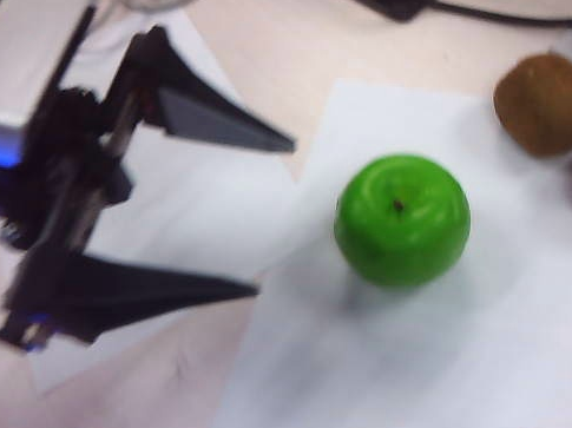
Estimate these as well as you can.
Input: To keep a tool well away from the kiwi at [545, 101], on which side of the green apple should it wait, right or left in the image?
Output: left
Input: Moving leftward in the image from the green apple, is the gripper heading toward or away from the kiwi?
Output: away from
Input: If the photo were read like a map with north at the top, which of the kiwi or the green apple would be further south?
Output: the green apple
